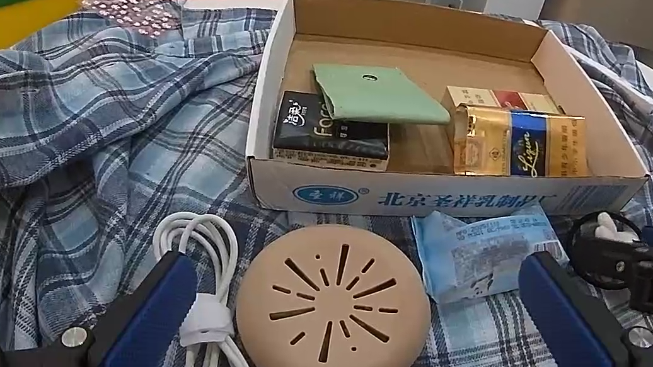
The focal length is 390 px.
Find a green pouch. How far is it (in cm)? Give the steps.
Position in the image: (379, 94)
Edges: (319, 91), (431, 97)
Size in pixels = sqrt((431 - 319)^2 + (97 - 91)^2) = 112 px
Physical size: about 7.1 cm
Depth = focal length * physical size / size in pixels = 390 * 7.1 / 112 = 24.7 cm
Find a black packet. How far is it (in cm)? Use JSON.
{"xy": [331, 136], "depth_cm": 21.1}
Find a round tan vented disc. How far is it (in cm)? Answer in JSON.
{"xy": [333, 319], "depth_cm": 14.6}
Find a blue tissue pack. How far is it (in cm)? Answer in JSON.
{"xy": [479, 253], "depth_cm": 16.1}
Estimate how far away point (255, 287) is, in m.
0.149
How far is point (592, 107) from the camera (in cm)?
26.2
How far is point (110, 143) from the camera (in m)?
0.187
